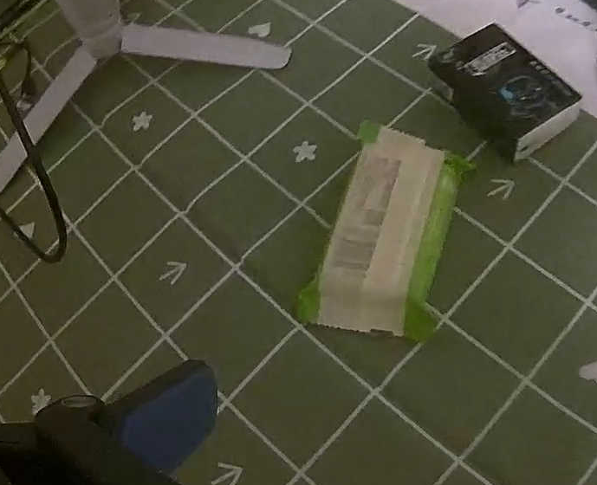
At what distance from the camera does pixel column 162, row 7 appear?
About 44.8cm from the camera.
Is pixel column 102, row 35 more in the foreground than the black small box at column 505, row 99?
no
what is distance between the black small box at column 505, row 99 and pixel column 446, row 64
roughly 4.0cm
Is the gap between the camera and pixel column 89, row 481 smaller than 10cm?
yes
